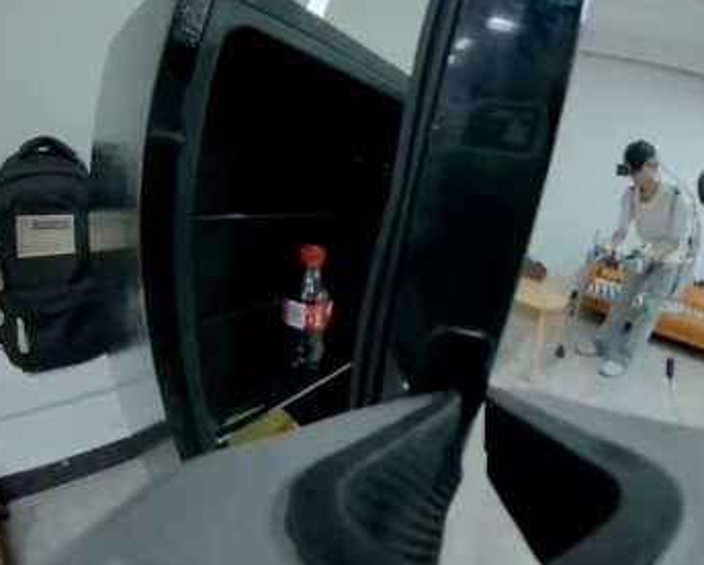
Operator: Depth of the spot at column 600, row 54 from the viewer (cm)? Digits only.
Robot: 197
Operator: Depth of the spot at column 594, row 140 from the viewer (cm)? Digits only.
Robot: 227
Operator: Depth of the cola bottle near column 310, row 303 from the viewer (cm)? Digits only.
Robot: 39
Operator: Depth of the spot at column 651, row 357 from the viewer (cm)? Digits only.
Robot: 168
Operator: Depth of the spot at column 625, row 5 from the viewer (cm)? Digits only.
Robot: 128
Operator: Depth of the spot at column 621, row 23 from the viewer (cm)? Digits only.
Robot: 153
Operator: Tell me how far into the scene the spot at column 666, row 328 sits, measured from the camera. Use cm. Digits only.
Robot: 181
